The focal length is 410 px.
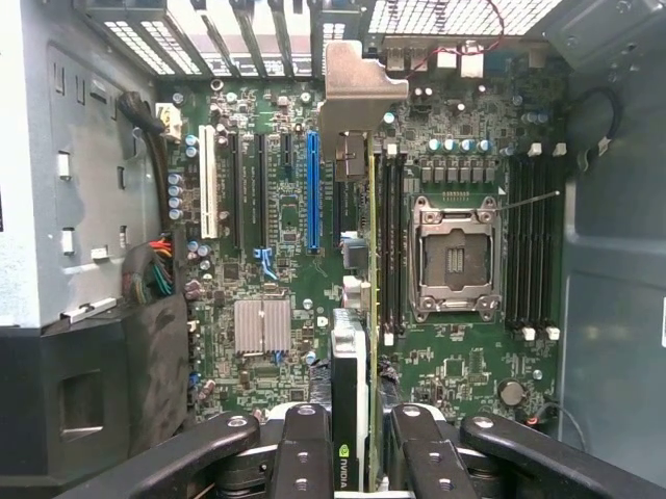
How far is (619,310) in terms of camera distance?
0.909 ft

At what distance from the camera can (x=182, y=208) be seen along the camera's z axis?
12.78 inches

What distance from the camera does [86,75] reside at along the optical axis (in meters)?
0.226

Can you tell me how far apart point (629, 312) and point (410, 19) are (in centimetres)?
24.1

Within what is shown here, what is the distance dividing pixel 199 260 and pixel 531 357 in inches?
11.37

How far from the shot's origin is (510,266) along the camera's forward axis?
0.337m

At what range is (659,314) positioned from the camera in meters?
0.245

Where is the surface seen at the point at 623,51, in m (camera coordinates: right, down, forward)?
(0.180, -0.125, 0.250)

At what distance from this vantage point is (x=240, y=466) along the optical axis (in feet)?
0.302

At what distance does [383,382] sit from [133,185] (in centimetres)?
23.1

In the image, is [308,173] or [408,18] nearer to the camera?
[408,18]

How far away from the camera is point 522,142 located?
0.331 m

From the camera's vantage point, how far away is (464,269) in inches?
13.21

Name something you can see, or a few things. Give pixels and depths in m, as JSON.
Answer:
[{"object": "round grey pivot pin", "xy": [307, 409], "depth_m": 0.110}]

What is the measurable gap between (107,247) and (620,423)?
0.354 metres

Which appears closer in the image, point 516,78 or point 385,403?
point 385,403

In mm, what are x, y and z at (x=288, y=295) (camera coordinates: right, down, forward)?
(-35, 34, 335)

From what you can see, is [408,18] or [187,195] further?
[187,195]
